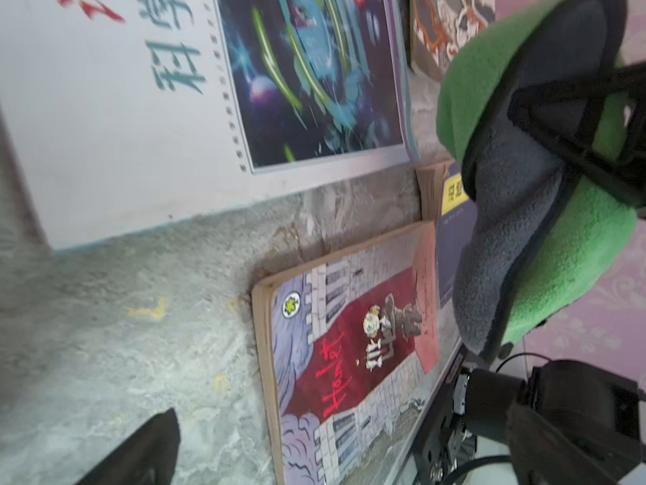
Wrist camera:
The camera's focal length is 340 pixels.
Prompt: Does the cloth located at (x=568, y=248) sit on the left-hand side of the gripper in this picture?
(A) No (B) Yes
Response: (A) No

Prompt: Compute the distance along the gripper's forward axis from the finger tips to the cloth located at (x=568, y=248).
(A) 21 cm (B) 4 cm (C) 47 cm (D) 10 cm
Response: (D) 10 cm

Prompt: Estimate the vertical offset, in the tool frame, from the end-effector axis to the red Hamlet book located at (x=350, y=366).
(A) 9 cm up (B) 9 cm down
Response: (B) 9 cm down

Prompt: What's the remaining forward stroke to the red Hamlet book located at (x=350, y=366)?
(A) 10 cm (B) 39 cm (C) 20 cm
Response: (A) 10 cm

